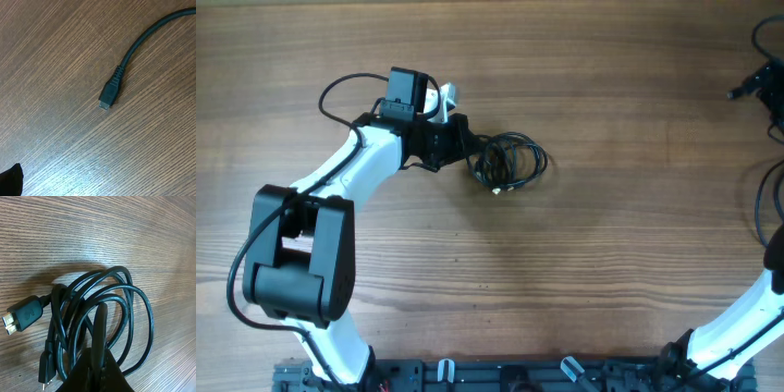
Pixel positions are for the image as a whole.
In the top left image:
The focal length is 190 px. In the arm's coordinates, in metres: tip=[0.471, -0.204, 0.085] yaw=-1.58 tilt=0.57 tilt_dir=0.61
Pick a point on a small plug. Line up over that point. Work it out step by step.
Small plug: pixel (109, 95)
Where the gripper would land: (150, 146)
Gap right in the picture ≈ -0.039 m
Gap up in the picture ≈ 0.049 m
Picture right, in the arm's axes = (cos(yaw), sin(yaw)) = (cos(-1.58), sin(-1.58)) = (-0.009, -1.000)
Picture up, in the arm's axes = (-sin(yaw), cos(yaw)) = (1.000, -0.009)
Move = gap right × picture right + gap up × picture up = -0.039 × (-0.009, -1.000) + 0.049 × (1.000, -0.009) = (0.049, 0.039) m
Goal = tip + move = (0.471, -0.204) + (0.049, 0.039) = (0.520, -0.165) m
Length of the move = √(0.049² + 0.039²) = 0.063 m
Already lined up (within 0.02 m)? 0.063 ≥ 0.02, so no
